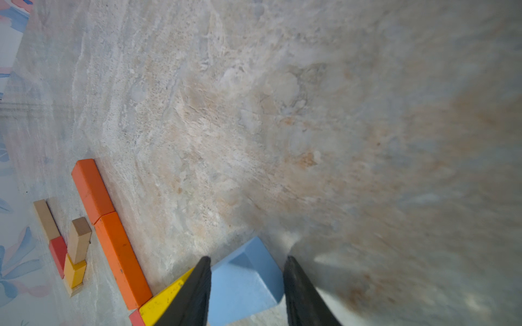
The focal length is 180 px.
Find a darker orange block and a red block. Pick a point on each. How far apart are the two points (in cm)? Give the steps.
Darker orange block: at (124, 264), depth ≈ 17.6 cm
Red block: at (57, 243), depth ≈ 30.6 cm
Offset in the image plane ≈ 20.5 cm
Depth offset = 30.6 − 17.6 = 13.0 cm
Straight-line distance = √(offset in the image plane² + depth offset²) = √(20.5² + 13.0²) = 24.3 cm
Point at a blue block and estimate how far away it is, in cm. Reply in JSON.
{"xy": [247, 290], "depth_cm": 9.4}
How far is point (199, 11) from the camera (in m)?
0.101
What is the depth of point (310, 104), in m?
0.080
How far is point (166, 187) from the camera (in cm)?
14.2
